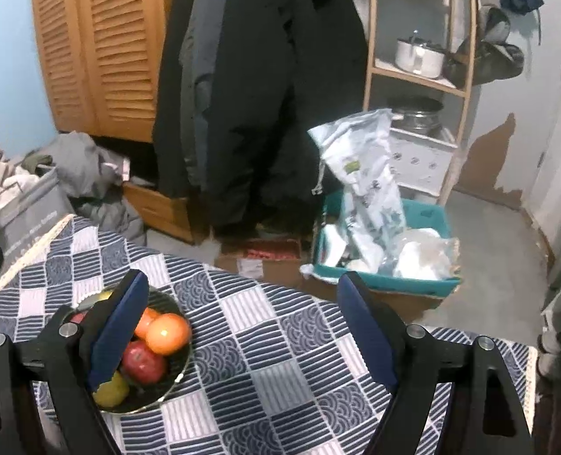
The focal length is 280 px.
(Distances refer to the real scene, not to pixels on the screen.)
The point at (20, 101) and the point at (116, 277) are 98.9 cm apart.
Relative to the camera, the point at (20, 101) sits at a depth of 66.4 cm.
Looking at the point at (464, 297) and the point at (331, 43), what sits nearer the lens is the point at (331, 43).
In camera coordinates, the point at (205, 266) has a depth of 51.1 cm.
In camera coordinates, the point at (116, 277) has a depth of 48.1 cm.
